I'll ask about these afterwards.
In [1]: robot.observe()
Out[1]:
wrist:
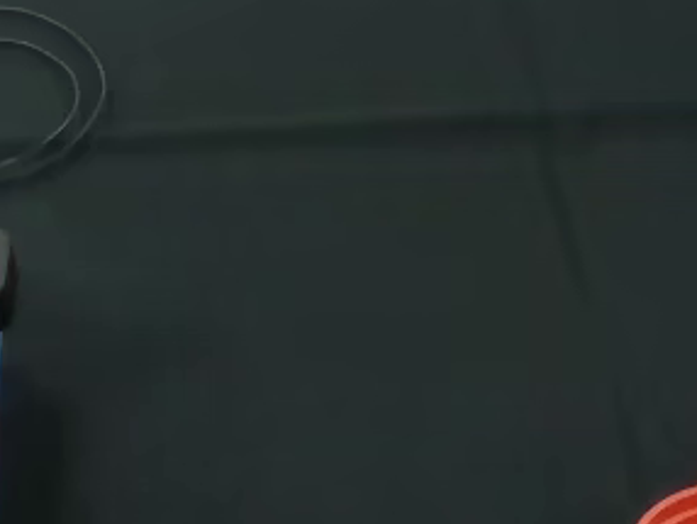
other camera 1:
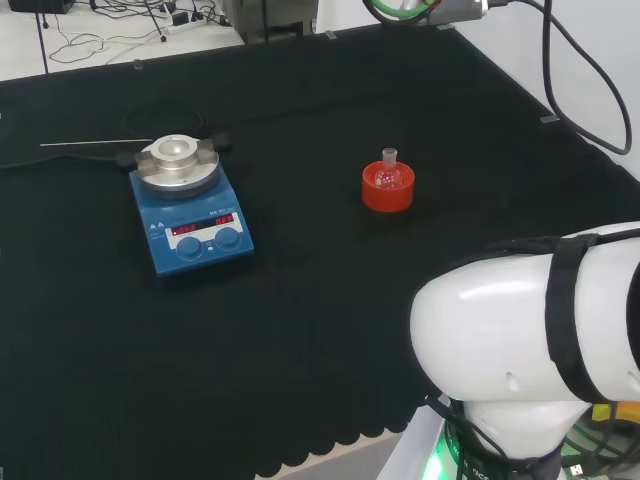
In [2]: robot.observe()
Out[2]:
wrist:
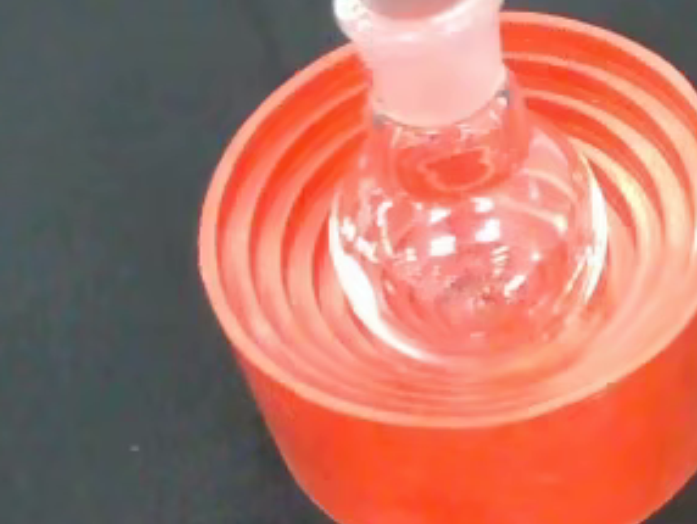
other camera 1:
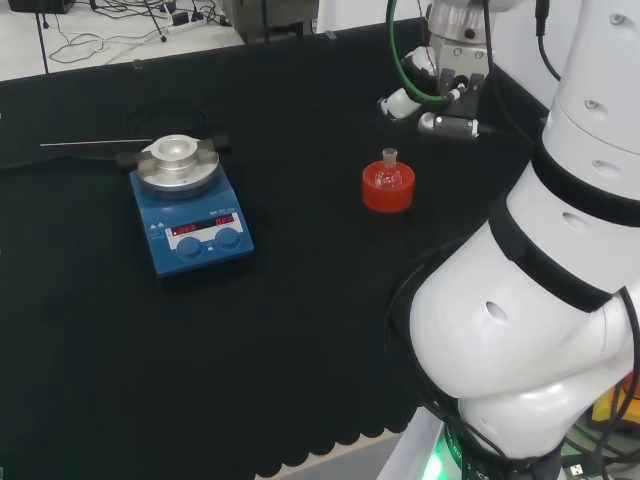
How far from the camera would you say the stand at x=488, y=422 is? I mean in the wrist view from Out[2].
It's about 0.235 m away.

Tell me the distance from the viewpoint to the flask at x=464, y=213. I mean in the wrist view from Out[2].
0.253 m, roughly.

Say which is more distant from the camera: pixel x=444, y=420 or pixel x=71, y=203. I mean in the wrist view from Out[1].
Pixel x=71, y=203 is further.

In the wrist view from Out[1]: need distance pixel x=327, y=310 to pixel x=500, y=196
About 0.120 m.

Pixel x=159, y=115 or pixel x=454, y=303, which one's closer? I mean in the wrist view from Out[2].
Pretty sure it's pixel x=454, y=303.

